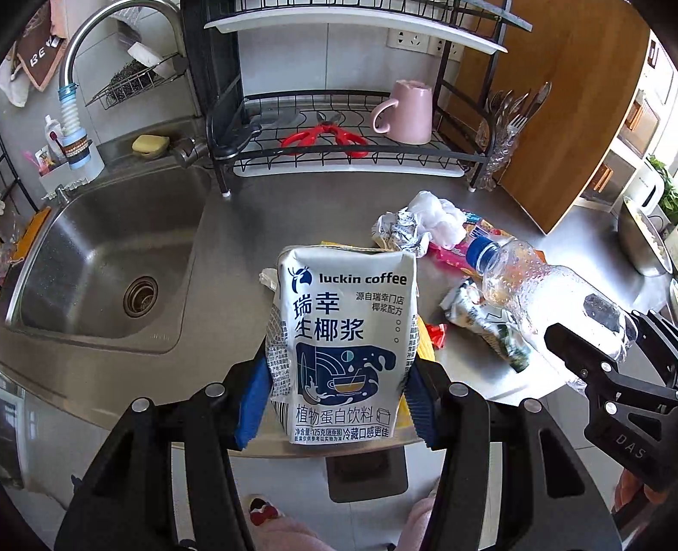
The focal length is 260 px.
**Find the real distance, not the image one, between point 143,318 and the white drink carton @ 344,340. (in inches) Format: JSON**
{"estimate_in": 23.1}

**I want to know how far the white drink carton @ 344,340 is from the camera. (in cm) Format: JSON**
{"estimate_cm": 9.3}

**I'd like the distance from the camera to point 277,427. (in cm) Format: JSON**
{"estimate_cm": 20.1}

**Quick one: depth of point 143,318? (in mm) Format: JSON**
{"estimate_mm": 472}

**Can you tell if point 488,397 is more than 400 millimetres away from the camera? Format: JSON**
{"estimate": false}

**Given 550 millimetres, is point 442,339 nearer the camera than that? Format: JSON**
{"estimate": true}

